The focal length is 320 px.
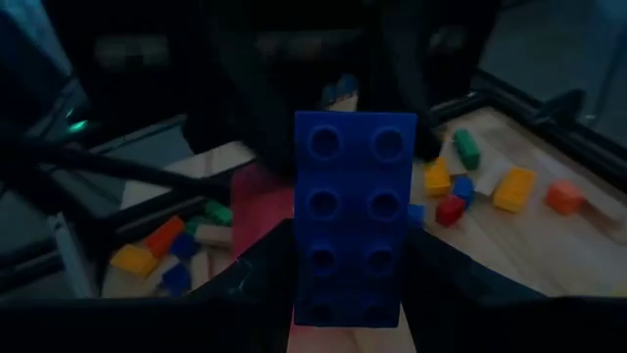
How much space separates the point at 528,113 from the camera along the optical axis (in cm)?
52.0

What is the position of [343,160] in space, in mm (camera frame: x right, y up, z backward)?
(7, 5, -86)

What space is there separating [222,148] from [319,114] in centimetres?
63.0

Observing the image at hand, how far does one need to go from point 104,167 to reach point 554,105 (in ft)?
2.23

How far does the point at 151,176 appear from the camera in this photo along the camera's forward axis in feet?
1.55

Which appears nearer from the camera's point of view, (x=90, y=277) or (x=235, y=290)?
(x=235, y=290)

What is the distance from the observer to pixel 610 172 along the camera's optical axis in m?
0.42

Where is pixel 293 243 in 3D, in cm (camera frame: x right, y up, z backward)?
(-0.7, -1.9, -9.2)

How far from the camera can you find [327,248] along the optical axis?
9.0 cm

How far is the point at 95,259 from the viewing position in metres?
0.50

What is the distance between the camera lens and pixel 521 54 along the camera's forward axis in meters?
2.21

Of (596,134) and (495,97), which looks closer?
(596,134)

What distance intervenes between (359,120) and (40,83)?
414.4 centimetres

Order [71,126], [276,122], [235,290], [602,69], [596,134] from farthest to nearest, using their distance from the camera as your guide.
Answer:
[602,69] > [71,126] > [596,134] > [276,122] > [235,290]

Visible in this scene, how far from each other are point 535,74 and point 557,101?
1.91 m

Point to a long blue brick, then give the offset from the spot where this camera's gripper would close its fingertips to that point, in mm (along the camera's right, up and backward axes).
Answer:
[355, 210], offset (0, 10, 19)

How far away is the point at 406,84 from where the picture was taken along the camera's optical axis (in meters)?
0.10

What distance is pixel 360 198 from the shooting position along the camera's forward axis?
0.292 ft
